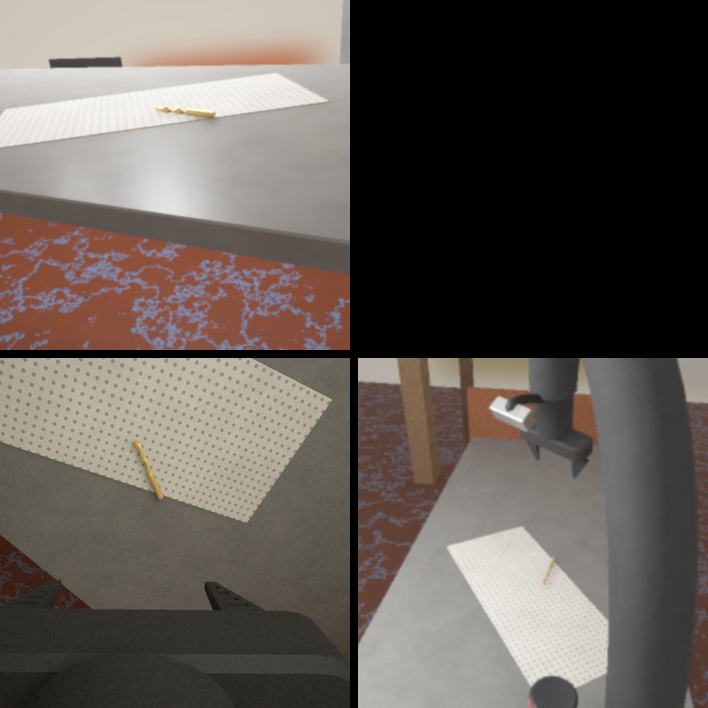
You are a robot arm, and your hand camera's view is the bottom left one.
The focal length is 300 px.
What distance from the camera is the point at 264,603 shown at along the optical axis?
655 millimetres

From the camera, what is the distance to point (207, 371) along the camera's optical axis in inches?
14.84

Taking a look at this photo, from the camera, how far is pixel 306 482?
500 mm

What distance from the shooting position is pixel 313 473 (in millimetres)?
492

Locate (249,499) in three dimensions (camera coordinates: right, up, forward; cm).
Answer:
(11.6, 5.4, 49.6)

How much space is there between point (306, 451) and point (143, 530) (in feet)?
0.89

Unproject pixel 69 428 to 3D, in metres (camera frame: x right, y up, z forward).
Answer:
(-0.140, 0.137, 0.380)

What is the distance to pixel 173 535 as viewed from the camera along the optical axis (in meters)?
0.51

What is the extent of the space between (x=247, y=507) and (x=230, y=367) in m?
0.21

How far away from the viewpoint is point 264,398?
1.343 feet

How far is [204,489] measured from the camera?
0.47 meters

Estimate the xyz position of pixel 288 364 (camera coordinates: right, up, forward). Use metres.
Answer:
(0.139, 0.210, 0.393)

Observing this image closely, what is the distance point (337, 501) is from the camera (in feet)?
1.75

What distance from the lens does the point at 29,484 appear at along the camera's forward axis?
1.356 ft
